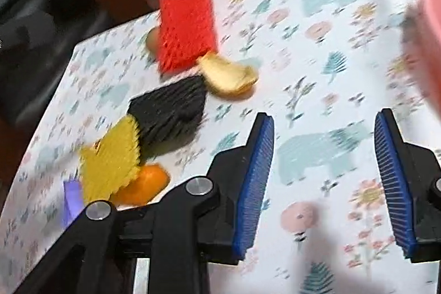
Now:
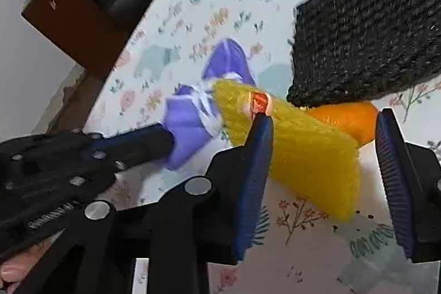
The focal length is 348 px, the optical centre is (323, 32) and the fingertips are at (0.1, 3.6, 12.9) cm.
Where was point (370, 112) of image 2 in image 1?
[161, 172]
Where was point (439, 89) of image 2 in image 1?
[201, 153]
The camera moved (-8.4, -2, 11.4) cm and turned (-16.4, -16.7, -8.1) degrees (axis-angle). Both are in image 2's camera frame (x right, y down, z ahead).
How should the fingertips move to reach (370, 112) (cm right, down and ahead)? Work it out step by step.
In image 1: (161, 172)
Lens distortion: too large to triangulate
Depth by eye ≈ 16.5 cm
Right of the camera = (x - centre x) * depth / focal length = (370 - 323) * 16.5 / 348 = 2.2 cm
Down from the camera = (y - centre y) * depth / focal length = (112 - 32) * 16.5 / 348 = 3.8 cm
Offset = (right, down, depth) - fingertips = (2.2, 3.8, 16.5) - (0.1, 3.6, 12.9) = (2.1, 0.2, 3.6) cm
Would the fingertips close on that exact spot? no
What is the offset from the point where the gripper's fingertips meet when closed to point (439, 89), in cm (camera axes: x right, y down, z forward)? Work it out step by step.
In image 1: (201, 153)
Lens distortion: too large to triangulate
Depth by eye ≈ 16.9 cm
Right of the camera ≈ 5.9 cm
Down from the camera ≈ 2.9 cm
Offset = (right, down, depth) - fingertips = (5.9, 2.9, 16.9) - (0.1, 3.6, 12.9) = (5.8, -0.7, 4.0) cm
Would the fingertips close on that exact spot? no
